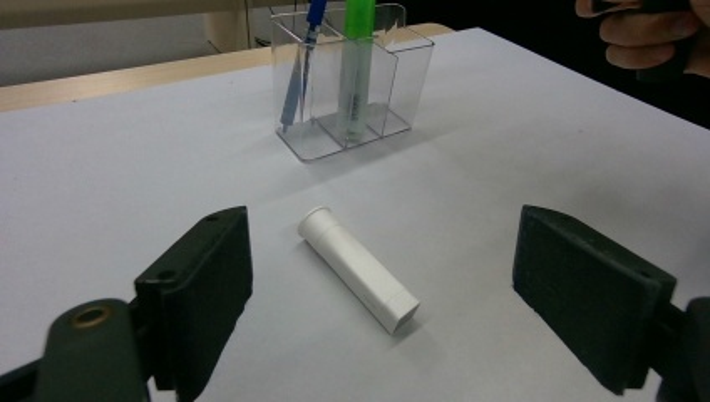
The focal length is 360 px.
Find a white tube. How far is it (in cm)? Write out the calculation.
Pixel: (360, 270)
Edge pixels: (305, 217), (406, 319)
Size in pixels = sqrt((406 - 305)^2 + (319 - 217)^2) = 144 px
Actual size: about 8.9 cm
Depth = focal length * actual size / size in pixels = 360 * 8.9 / 144 = 22.2 cm
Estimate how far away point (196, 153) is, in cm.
30.5
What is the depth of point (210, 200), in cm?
26.9
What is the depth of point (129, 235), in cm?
23.7
